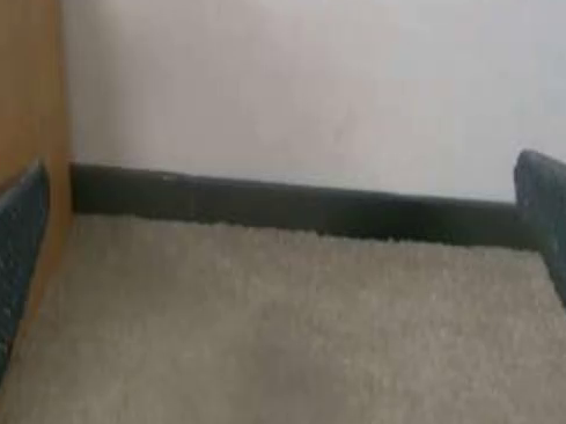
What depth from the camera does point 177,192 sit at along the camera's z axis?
71.4 centimetres

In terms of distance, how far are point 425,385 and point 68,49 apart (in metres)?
0.49

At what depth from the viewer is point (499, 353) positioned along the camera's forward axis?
674mm

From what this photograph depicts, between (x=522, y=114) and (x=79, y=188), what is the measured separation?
1.851ft

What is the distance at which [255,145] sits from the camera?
2.355 feet

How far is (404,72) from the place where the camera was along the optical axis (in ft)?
2.27

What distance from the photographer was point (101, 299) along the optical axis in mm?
616

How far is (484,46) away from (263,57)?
26.3cm

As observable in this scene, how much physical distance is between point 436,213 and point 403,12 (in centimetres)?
20.7

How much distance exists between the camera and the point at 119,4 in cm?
62.6

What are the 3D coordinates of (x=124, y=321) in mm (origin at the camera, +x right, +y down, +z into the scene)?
(-172, 88, 601)

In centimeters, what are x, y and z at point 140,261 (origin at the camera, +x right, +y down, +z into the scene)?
(-17.1, 4.3, 66.5)

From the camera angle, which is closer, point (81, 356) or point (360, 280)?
point (81, 356)

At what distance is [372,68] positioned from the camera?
687 millimetres

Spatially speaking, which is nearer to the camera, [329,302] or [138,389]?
[138,389]

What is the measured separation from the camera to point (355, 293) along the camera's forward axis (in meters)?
0.70

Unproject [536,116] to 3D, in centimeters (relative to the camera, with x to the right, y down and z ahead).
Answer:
(31.4, -9.1, 72.3)

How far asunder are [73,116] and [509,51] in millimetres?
533

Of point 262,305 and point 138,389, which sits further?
point 262,305

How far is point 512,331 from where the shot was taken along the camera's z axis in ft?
2.31

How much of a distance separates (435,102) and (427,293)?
0.18 metres
